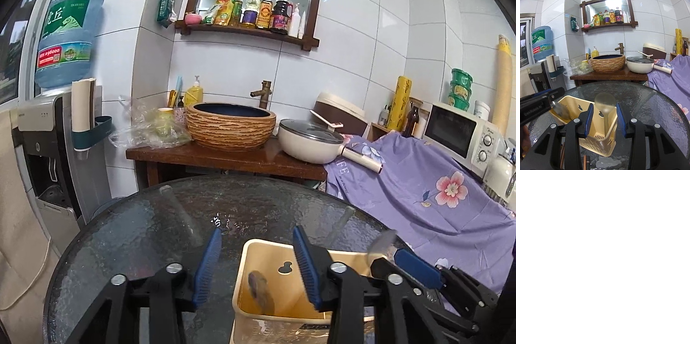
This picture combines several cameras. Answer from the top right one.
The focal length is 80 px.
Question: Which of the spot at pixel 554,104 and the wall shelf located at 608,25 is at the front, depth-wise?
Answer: The spot at pixel 554,104 is closest.

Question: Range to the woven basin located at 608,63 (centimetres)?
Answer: Approximately 70.6 centimetres.

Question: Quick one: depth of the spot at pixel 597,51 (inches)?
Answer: It's about 42.0 inches away.

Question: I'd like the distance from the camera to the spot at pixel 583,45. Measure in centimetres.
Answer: The depth is 104.8 centimetres.

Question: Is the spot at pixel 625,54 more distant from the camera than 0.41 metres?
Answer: Yep

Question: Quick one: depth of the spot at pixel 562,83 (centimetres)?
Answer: I'd estimate 92.9 centimetres.

